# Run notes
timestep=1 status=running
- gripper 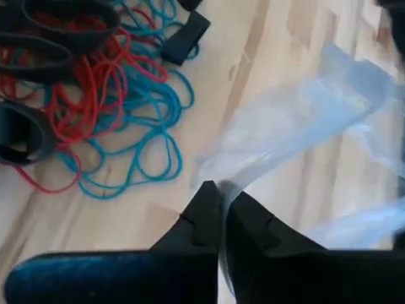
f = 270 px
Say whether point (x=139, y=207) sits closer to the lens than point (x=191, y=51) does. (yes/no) yes
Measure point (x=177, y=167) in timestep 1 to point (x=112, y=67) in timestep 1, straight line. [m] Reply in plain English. Point (x=177, y=167) in timestep 1 and point (x=112, y=67) in timestep 1 are 0.09 m apart.
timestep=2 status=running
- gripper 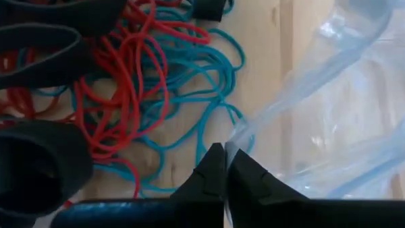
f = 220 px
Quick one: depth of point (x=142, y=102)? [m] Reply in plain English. In this image, the depth of point (x=142, y=102) is roughly 0.13 m.
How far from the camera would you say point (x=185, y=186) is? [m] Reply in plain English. The distance from the camera to point (x=185, y=186) comes out to 0.06 m.
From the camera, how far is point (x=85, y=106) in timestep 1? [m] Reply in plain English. The distance from the camera to point (x=85, y=106) in timestep 1 is 0.18 m.
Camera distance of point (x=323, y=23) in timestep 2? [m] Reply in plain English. Looking through the camera, point (x=323, y=23) in timestep 2 is about 0.20 m away.
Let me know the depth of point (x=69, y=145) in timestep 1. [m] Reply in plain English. Point (x=69, y=145) in timestep 1 appears at a camera distance of 0.19 m.
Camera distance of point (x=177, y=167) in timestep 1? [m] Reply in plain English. Point (x=177, y=167) in timestep 1 sits 0.23 m from the camera.
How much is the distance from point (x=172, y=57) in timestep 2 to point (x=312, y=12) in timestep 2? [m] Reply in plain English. The 3D distance between point (x=172, y=57) in timestep 2 and point (x=312, y=12) in timestep 2 comes to 0.15 m.
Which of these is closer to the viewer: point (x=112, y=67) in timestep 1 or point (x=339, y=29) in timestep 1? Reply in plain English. Measured from the camera, the closer of point (x=112, y=67) in timestep 1 and point (x=339, y=29) in timestep 1 is point (x=112, y=67) in timestep 1.
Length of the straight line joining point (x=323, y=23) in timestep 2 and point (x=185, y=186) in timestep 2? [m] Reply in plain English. The real-world distance between point (x=323, y=23) in timestep 2 and point (x=185, y=186) in timestep 2 is approximately 0.21 m.
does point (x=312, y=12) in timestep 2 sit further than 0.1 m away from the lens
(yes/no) yes
